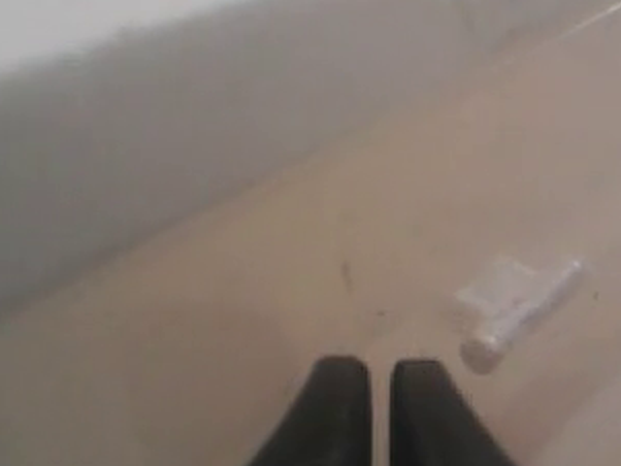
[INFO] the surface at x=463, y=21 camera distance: 124 mm
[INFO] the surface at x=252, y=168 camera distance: 99 mm
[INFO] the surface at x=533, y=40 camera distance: 138 mm
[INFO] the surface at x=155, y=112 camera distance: 89 mm
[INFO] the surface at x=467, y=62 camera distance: 126 mm
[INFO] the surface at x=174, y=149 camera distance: 91 mm
